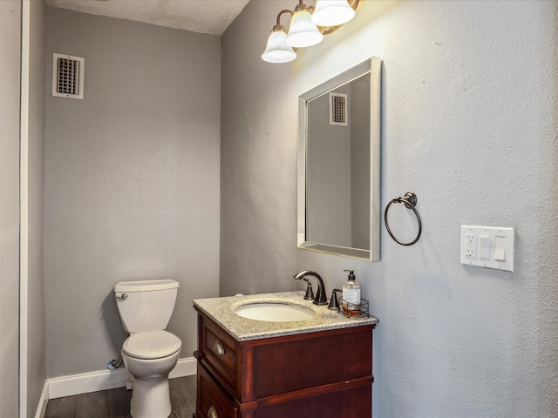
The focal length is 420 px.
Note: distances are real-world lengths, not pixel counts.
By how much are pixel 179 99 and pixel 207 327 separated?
1.96 meters

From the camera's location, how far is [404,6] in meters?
1.38

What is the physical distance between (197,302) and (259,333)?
0.50 m

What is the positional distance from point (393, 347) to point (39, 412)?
210 cm

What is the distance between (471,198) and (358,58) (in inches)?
29.6

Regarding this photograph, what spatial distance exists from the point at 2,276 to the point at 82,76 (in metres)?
1.83

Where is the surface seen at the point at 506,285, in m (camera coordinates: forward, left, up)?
(1.03, -0.55, -0.19)

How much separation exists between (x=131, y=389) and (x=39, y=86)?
6.54 feet

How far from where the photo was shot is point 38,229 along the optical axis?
2453 millimetres

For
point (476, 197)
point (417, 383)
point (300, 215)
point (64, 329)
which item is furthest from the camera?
point (64, 329)

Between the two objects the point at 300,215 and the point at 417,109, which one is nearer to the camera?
the point at 417,109

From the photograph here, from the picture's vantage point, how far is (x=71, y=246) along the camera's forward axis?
280cm

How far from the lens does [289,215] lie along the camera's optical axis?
2158 mm

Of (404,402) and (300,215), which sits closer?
(404,402)

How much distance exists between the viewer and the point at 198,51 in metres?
3.17

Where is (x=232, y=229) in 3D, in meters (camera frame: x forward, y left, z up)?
(2.96, 0.33, -0.14)

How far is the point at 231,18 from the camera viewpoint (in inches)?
115

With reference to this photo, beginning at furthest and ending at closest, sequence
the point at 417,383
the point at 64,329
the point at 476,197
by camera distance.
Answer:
1. the point at 64,329
2. the point at 417,383
3. the point at 476,197

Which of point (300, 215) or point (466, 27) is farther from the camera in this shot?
point (300, 215)

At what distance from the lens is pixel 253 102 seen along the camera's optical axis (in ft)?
8.51

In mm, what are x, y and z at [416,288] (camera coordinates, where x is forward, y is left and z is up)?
(1330, -432, -251)

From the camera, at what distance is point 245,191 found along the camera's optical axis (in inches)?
108

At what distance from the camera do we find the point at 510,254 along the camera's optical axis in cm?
101
